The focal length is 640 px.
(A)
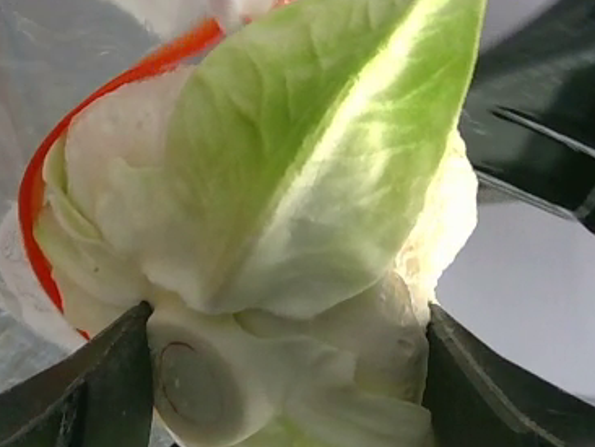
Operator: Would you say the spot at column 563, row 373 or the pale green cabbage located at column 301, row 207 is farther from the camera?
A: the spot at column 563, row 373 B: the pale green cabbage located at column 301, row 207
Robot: A
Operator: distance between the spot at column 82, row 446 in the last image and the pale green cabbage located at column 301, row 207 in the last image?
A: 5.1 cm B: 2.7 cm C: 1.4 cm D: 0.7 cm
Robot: A
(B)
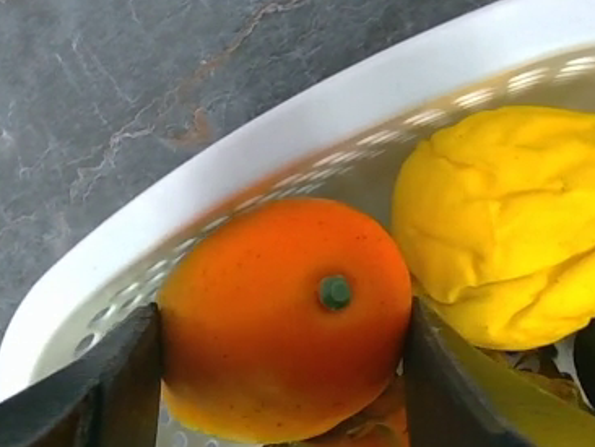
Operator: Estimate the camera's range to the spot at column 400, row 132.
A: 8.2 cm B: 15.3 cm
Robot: B
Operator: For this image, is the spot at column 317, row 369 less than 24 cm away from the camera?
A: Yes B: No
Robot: A
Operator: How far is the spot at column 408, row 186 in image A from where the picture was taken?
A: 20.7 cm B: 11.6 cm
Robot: B
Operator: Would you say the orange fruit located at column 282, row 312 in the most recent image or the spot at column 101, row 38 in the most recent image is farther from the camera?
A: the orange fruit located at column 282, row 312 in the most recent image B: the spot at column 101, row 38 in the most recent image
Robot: B
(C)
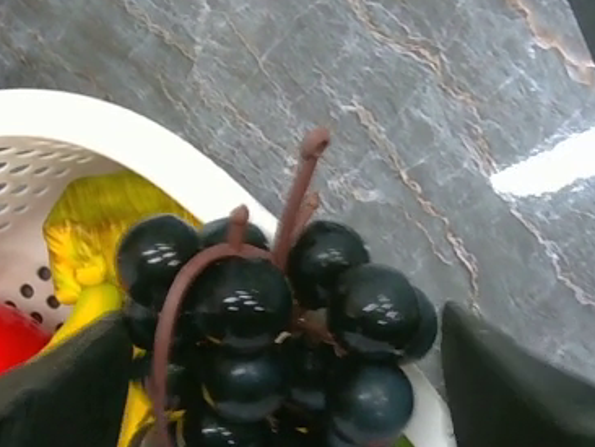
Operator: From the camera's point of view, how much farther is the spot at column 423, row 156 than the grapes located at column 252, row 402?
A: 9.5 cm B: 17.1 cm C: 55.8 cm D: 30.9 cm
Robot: A
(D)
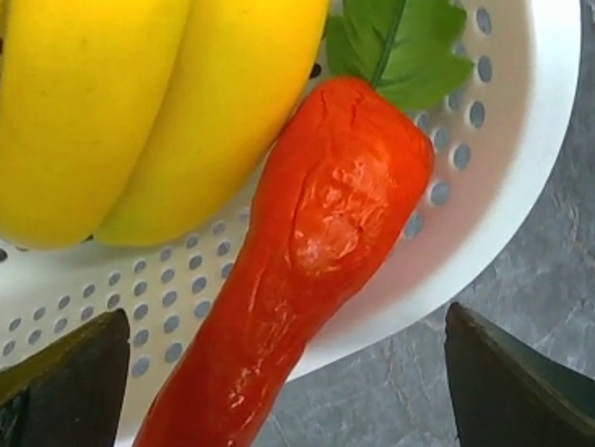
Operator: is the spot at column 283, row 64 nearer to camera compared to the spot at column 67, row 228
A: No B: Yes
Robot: B
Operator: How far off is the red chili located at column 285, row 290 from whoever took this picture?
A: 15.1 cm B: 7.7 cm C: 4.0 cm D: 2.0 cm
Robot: A
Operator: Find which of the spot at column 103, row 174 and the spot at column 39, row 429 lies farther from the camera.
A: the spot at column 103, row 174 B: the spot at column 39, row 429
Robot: A
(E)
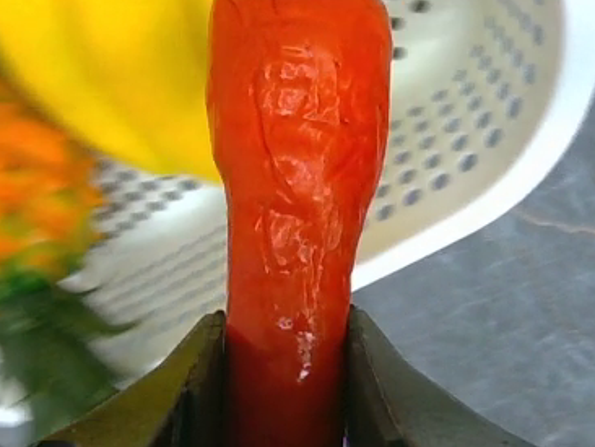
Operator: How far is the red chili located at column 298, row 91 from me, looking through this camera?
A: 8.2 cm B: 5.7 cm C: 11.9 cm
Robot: C
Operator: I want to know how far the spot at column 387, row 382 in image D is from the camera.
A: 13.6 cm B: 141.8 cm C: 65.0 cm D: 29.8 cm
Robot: D
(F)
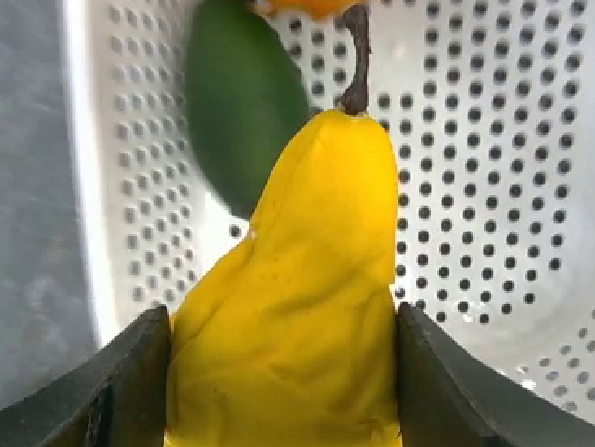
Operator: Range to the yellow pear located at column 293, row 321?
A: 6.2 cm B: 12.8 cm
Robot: B
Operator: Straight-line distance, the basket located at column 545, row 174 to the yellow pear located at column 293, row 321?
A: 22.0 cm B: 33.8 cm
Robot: A
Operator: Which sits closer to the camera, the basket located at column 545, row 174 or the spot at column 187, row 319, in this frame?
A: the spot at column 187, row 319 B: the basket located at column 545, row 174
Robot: A
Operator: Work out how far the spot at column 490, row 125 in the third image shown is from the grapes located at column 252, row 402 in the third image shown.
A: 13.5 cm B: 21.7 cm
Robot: A
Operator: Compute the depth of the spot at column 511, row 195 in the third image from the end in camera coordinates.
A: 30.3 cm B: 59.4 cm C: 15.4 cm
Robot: C
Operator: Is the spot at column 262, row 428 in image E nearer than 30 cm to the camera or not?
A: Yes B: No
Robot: A
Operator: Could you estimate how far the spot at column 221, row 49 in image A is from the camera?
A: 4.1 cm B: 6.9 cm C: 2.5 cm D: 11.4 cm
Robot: D
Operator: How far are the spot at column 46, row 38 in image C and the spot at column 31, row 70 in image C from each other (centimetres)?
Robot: 1.4 cm
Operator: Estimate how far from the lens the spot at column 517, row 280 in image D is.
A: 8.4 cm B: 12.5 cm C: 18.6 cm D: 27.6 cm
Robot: D
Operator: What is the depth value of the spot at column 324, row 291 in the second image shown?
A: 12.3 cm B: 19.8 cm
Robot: A
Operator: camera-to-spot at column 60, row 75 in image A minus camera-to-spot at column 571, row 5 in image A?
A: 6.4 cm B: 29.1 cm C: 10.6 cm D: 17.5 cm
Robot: D
